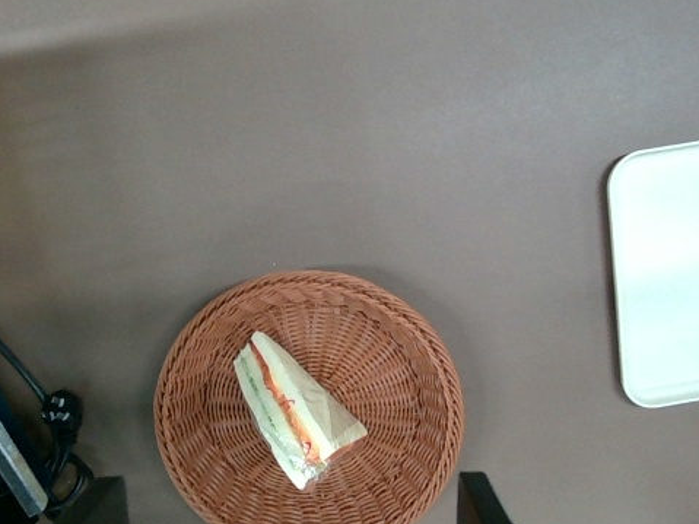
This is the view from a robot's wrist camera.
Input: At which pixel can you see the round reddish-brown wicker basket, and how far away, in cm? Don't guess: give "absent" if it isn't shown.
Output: (397, 359), 56.4 cm
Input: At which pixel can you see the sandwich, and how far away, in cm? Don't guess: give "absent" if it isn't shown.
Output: (296, 409), 48.3 cm
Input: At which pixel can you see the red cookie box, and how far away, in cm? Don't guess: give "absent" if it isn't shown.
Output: absent
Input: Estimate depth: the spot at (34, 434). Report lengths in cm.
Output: 58.9 cm.
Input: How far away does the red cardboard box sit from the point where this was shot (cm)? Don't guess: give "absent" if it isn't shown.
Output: absent
